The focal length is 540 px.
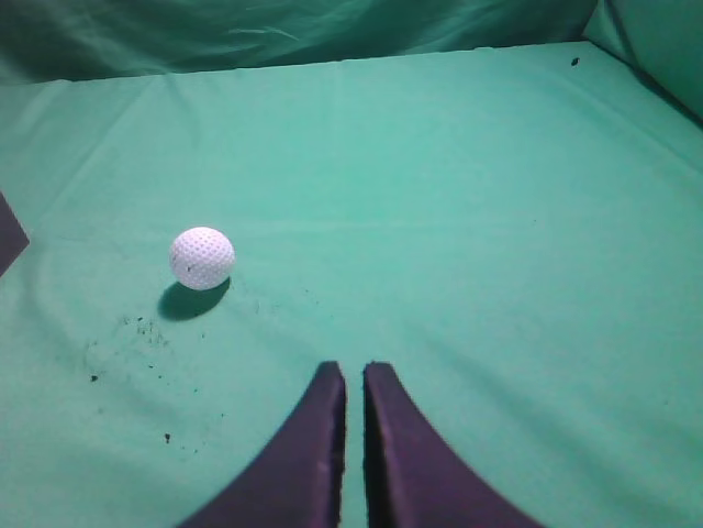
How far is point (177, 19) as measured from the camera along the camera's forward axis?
67.5 cm

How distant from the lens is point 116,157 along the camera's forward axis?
0.51 meters

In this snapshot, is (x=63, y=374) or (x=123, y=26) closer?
(x=63, y=374)

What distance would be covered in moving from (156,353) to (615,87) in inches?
19.05

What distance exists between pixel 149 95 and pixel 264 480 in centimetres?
64.1

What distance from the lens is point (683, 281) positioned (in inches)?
12.49

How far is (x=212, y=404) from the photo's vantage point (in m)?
0.27

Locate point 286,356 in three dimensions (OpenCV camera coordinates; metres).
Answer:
(-0.037, 0.061, 0.293)

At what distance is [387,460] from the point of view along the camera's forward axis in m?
0.08

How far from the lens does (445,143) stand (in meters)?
0.48

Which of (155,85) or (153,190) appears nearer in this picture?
(153,190)

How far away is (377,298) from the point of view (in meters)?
0.33

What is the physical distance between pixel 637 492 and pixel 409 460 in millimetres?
193

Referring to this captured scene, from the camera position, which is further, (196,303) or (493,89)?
(493,89)

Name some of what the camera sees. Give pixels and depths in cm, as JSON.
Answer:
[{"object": "ball", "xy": [203, 256], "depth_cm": 32.2}]

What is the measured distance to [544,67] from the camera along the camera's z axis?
59.1cm

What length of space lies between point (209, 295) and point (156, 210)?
4.90 inches

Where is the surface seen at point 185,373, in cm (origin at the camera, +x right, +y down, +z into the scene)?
(-9.1, 6.9, 29.1)
